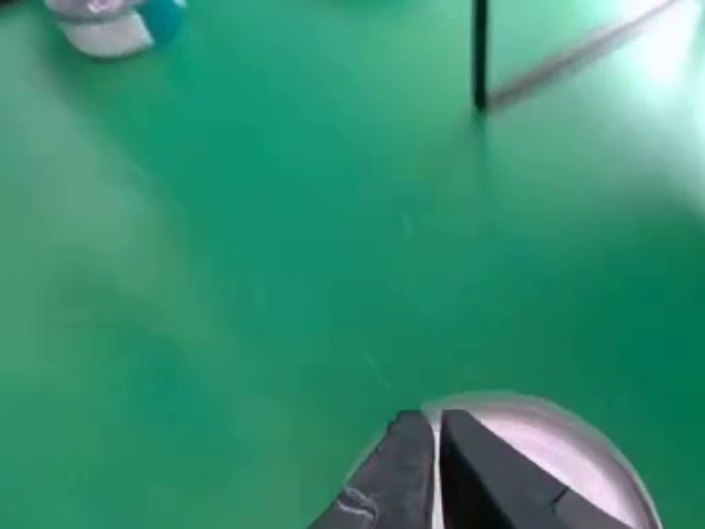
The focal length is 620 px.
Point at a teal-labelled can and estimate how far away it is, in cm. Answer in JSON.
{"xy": [101, 35], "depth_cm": 40.4}
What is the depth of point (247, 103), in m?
0.375
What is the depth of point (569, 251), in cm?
28.6
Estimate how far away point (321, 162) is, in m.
0.338
